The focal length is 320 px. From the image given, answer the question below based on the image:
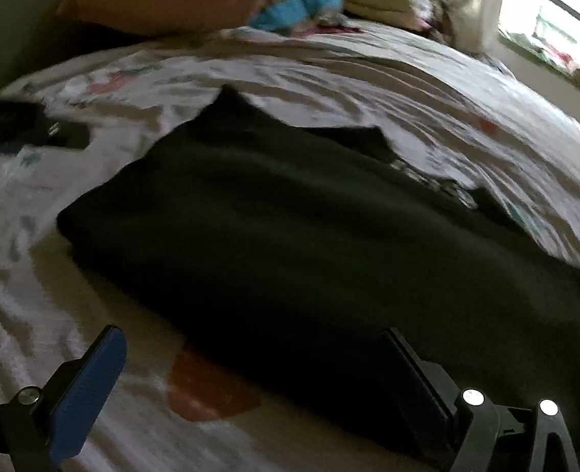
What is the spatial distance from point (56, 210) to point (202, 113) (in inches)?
6.28

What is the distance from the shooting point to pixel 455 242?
212mm

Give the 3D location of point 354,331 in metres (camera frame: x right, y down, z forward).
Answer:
(0.032, 0.045, 0.143)

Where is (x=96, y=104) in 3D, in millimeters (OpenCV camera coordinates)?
(-239, -171, 318)

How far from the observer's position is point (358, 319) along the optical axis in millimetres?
149

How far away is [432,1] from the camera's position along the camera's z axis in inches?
53.60

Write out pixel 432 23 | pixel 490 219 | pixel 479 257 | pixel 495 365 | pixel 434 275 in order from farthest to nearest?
pixel 432 23
pixel 490 219
pixel 479 257
pixel 434 275
pixel 495 365

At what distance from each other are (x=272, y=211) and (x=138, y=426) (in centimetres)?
14.5

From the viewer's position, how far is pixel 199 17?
1.544ft

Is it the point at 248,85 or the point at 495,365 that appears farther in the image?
the point at 248,85

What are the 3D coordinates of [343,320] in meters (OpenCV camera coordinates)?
(0.027, 0.040, 0.147)

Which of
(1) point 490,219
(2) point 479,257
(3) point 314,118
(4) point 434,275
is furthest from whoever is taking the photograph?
(3) point 314,118

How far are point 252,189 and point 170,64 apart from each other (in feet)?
1.223

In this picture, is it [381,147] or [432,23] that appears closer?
[381,147]

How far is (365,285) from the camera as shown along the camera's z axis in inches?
6.68

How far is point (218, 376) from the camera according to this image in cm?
13.7

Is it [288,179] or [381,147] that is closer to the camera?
[288,179]

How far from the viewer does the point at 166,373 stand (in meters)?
0.132

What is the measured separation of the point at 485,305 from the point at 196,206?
0.199m

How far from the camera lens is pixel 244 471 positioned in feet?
0.346

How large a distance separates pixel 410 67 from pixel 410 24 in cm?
116.6

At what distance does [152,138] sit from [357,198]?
0.671 ft

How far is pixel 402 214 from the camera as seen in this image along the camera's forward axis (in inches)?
8.62
